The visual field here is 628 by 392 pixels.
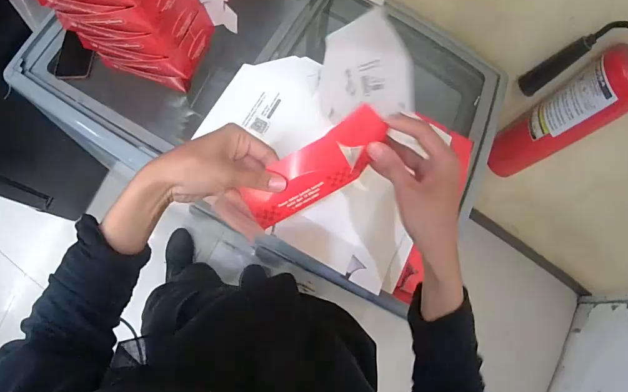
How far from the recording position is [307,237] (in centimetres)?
55.3

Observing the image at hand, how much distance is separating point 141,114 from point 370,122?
3.679ft

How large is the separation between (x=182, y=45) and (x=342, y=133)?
0.330m

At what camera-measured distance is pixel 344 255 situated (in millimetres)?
548

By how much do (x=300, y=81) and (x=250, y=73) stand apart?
0.263 ft

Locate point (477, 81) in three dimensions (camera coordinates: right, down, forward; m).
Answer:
(0.361, -0.236, 0.754)

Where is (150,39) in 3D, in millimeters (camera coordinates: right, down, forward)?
(-222, -218, 469)

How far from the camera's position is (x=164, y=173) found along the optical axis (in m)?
0.319

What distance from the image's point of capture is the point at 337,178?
369 millimetres

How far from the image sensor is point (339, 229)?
560 mm

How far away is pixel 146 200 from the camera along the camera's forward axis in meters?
0.321

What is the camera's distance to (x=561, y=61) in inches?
24.05

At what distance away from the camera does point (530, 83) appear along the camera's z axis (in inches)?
27.33

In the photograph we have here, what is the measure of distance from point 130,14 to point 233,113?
217 millimetres

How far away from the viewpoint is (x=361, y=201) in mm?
572

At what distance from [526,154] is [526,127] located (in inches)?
2.60

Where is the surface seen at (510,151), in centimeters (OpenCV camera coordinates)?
(48.5, -10.0, 85.4)
